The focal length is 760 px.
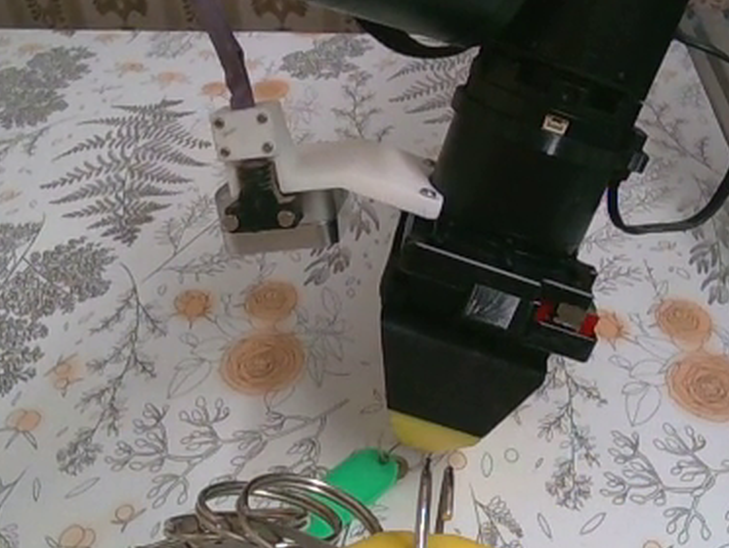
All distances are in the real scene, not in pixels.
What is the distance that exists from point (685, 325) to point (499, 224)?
0.562 ft

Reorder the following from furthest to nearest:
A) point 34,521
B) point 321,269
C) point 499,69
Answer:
1. point 321,269
2. point 34,521
3. point 499,69

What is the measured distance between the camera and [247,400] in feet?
1.11

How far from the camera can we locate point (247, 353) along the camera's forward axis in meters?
0.36

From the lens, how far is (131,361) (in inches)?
14.20

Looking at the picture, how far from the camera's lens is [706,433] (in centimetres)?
31.1

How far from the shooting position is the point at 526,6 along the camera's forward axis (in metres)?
0.21

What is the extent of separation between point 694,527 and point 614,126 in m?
0.16

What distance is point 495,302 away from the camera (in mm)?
224

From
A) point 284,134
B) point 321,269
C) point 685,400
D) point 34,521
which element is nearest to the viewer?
point 284,134

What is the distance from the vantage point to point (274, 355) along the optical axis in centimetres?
35.8

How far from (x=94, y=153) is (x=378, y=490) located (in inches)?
12.31

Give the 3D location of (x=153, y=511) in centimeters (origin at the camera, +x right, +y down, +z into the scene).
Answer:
(-8.2, 9.3, 30.0)

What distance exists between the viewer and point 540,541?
0.920 ft

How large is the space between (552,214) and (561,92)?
0.04 meters

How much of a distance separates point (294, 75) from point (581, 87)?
37.8 cm

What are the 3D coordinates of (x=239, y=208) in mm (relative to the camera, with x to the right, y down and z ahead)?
(-40, -21, 251)

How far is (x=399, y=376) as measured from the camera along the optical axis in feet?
0.85

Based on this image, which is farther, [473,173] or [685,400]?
[685,400]

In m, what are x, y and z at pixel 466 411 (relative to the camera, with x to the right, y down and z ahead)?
(0.036, 0.048, 0.263)

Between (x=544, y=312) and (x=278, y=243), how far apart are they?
0.09m

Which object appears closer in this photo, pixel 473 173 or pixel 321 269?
pixel 473 173

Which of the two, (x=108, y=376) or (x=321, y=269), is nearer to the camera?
(x=108, y=376)
